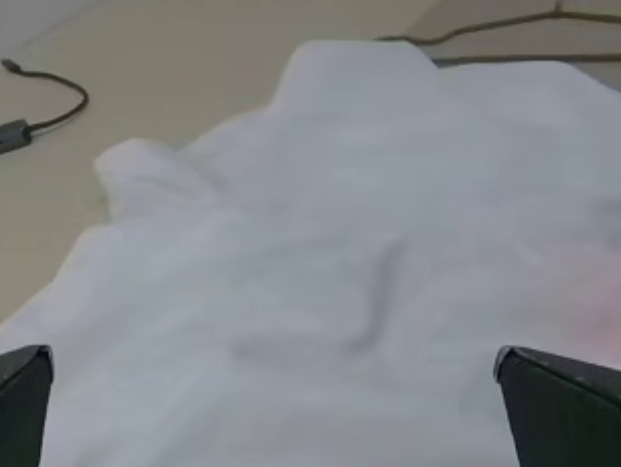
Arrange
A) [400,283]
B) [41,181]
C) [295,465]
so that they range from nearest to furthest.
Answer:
[295,465], [400,283], [41,181]

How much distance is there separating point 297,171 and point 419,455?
21.1 centimetres

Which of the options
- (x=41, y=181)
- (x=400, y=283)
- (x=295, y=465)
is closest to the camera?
(x=295, y=465)

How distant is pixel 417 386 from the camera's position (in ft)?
1.054

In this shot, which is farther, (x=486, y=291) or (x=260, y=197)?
(x=260, y=197)

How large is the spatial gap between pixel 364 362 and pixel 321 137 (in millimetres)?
189

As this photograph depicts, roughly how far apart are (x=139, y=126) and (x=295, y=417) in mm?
353

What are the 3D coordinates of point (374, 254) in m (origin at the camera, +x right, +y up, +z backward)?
(0.029, -0.011, -0.389)

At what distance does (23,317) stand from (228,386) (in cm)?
13.2

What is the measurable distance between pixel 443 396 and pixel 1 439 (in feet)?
0.846

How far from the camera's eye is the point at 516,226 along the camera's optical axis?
39.3 cm

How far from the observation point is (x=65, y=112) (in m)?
0.649

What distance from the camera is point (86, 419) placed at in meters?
0.323

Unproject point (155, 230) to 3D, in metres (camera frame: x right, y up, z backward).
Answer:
(-0.086, 0.002, -0.436)

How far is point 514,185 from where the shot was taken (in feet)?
1.395

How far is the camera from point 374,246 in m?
0.393

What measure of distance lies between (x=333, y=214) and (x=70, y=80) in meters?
0.388

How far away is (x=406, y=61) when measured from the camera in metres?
0.582

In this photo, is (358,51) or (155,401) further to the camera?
(358,51)

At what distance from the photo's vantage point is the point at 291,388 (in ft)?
1.074

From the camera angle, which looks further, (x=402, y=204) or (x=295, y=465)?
(x=402, y=204)

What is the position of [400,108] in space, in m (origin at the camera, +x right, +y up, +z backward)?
(0.054, 0.077, -0.523)

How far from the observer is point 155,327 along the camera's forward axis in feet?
1.209
